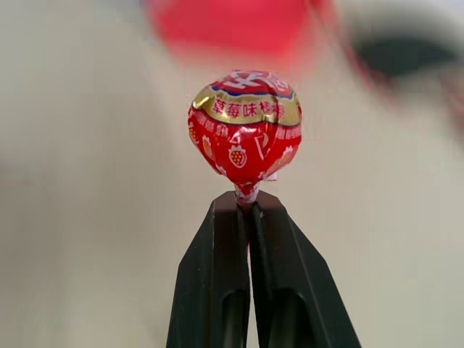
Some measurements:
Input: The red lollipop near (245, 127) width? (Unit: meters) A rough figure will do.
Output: I'd say 0.03m.
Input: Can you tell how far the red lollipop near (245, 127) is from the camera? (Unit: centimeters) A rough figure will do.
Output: 7cm, roughly.
